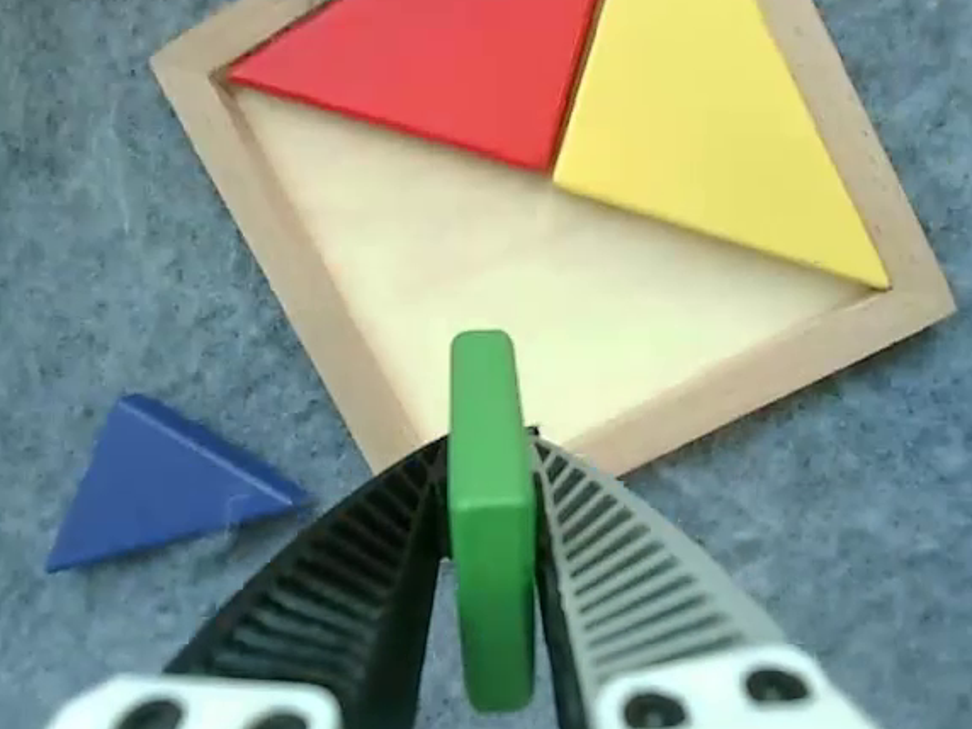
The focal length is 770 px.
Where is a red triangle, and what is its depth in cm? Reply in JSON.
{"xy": [439, 39], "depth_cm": 15.2}
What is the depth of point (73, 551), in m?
0.18
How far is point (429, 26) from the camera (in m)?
0.15
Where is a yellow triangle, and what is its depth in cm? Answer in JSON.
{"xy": [702, 126], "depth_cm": 14.8}
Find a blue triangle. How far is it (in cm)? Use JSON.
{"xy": [160, 480], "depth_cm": 17.2}
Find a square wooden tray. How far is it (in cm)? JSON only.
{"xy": [296, 286], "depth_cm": 16.4}
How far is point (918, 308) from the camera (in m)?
0.15
